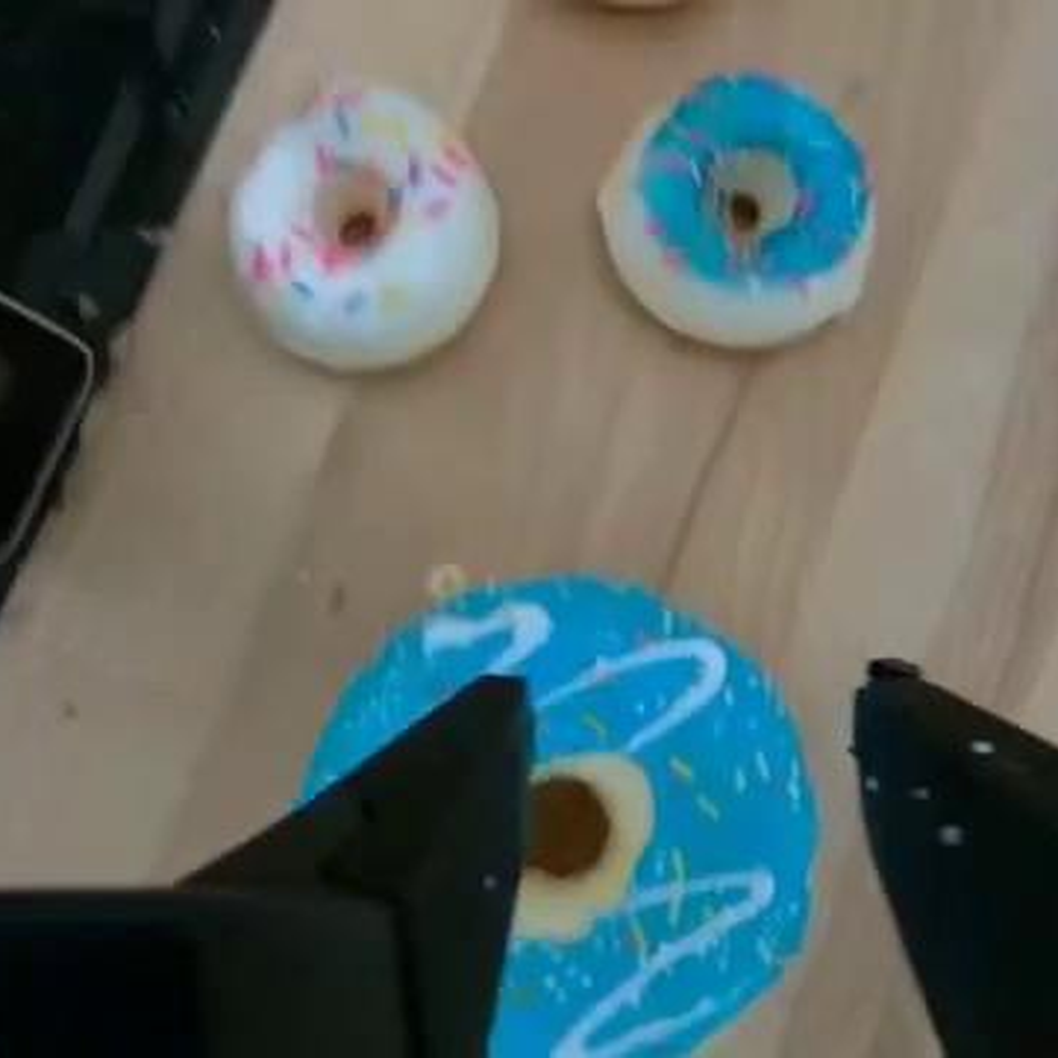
If this photo were flipped top-to-bottom, on which side of centre would the donut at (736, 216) be: right or left?
=> right
If you counted objects on each side of the photo's vertical midline, which side's count, left or right, would include the donut?
=> right
